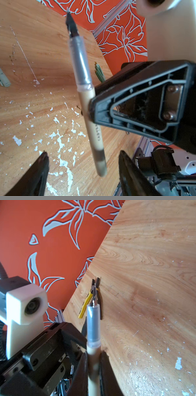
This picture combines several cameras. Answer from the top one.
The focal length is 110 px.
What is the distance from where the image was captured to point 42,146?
224 millimetres

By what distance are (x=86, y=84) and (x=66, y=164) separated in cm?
24.7

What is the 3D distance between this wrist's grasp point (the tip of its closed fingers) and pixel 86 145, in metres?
0.245

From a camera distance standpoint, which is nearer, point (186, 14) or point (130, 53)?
point (186, 14)

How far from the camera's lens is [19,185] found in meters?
0.058

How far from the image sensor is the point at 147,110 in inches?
4.27

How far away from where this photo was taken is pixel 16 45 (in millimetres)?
261

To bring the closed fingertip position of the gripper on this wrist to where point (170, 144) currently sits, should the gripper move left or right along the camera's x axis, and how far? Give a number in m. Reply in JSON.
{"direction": "right", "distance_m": 0.077}

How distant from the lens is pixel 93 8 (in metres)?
0.650

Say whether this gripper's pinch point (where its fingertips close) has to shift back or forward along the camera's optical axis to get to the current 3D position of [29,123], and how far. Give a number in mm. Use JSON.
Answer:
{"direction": "forward", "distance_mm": 125}

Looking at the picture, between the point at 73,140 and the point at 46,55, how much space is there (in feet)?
0.848

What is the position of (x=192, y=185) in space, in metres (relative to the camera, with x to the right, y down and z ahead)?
(0.493, 0.434, 0.683)

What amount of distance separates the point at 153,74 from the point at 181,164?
0.433 m

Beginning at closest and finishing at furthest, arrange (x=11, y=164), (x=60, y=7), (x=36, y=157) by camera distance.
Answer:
(x=11, y=164), (x=36, y=157), (x=60, y=7)

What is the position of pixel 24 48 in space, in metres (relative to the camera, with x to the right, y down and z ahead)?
(-0.208, -0.132, 0.280)

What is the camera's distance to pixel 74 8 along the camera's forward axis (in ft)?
1.901

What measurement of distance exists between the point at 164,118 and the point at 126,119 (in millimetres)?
36

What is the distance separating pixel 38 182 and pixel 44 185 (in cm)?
1.3

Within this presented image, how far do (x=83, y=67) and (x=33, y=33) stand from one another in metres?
0.377

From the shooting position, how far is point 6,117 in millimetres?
189

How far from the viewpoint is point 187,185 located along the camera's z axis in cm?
69.7

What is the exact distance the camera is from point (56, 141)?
25.3 cm

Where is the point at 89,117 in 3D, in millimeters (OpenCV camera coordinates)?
(-6, 13, 77)

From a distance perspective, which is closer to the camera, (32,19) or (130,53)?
(32,19)

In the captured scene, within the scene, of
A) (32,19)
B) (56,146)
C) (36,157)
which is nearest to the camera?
(36,157)

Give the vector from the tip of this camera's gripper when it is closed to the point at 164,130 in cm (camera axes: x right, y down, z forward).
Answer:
(6.7, -2.4, 0.4)

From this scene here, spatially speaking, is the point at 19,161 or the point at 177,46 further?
the point at 19,161
